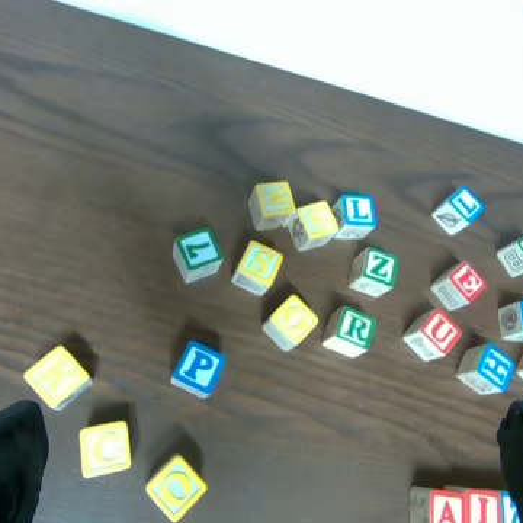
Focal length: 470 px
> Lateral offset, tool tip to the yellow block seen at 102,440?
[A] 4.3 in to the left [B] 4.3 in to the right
[A]
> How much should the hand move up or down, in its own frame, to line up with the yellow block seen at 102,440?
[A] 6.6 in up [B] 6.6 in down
[B]
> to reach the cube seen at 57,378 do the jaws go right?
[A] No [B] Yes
[A]
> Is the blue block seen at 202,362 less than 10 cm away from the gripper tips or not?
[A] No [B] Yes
[A]
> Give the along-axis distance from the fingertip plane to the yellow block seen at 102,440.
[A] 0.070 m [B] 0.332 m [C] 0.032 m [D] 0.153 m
[D]
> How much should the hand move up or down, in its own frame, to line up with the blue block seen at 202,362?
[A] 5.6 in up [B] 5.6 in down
[B]
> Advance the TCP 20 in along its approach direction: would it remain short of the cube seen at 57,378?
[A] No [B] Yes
[A]
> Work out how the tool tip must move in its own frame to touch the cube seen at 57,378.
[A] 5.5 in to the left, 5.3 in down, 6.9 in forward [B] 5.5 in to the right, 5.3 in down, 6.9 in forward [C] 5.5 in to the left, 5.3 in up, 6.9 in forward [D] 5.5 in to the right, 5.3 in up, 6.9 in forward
[A]
